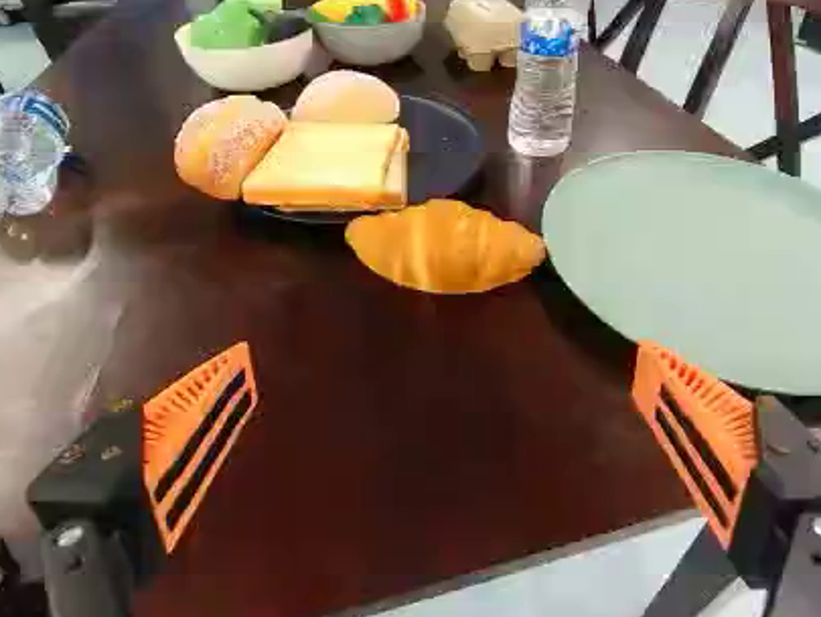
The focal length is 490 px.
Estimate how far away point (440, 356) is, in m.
0.295
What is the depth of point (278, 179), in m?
0.380
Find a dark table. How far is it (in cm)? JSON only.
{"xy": [323, 400], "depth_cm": 27.2}
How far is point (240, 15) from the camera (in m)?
0.521
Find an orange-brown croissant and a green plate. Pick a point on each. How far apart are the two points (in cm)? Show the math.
Orange-brown croissant: at (446, 248), depth ~ 32.0 cm
Green plate: at (742, 270), depth ~ 34.1 cm
Offset across the image ~ 21.0 cm
Depth offset = 34.1 - 32.0 = 2.1 cm
Total distance = sqrt(offset across the image**2 + depth offset**2) = sqrt(21.0**2 + 2.1**2) = 21.1 cm
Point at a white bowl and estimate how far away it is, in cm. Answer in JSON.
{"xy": [244, 61], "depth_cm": 55.2}
